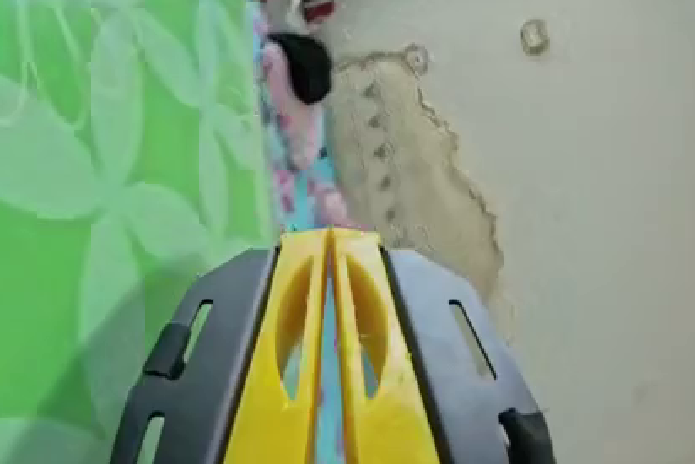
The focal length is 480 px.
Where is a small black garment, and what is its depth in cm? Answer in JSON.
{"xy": [309, 64], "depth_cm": 169.8}
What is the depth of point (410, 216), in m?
2.414
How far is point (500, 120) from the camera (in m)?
2.667
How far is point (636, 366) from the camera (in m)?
2.512
